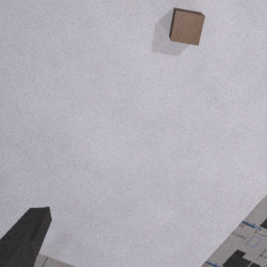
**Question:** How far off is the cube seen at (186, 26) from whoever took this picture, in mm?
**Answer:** 250 mm

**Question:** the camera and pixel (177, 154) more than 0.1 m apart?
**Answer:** Yes

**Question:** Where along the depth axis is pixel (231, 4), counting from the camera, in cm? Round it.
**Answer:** 26 cm

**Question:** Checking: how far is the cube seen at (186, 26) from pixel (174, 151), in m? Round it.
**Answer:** 0.13 m

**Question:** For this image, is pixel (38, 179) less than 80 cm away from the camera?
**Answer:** Yes

